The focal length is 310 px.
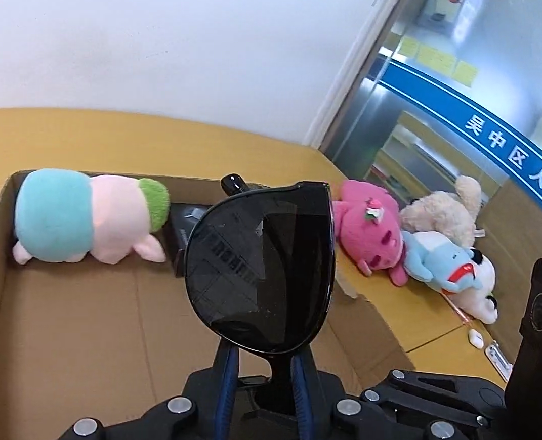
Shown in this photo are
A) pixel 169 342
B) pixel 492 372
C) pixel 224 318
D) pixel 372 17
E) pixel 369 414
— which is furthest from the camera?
pixel 372 17

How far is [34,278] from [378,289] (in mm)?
548

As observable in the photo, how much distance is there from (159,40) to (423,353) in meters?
0.911

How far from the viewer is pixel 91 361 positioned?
23.5 cm

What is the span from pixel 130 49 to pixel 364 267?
2.477 feet

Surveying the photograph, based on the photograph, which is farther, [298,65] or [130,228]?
[298,65]

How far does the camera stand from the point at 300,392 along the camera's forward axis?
0.266 feet

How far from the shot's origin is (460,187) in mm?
642

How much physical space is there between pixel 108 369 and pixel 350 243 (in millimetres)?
454

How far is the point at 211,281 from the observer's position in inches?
4.15

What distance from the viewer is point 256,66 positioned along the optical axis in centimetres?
83.7

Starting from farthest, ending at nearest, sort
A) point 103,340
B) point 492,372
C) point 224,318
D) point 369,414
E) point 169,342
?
point 492,372 > point 169,342 > point 103,340 > point 224,318 > point 369,414

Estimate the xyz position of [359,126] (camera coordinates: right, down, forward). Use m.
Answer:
(0.316, -0.344, 1.060)

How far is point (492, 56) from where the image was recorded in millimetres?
623

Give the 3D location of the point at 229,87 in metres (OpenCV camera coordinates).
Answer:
(-0.118, -0.392, 0.851)

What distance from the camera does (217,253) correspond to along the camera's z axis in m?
0.105

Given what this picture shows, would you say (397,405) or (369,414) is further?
(397,405)

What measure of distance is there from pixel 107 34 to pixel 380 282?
855 millimetres

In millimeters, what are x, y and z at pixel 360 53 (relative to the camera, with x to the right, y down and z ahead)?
(303, -579, 927)

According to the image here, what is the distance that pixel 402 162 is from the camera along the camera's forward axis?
912 millimetres

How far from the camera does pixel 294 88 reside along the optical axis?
0.937m

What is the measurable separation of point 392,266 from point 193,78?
0.697m

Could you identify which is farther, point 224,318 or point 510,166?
point 510,166
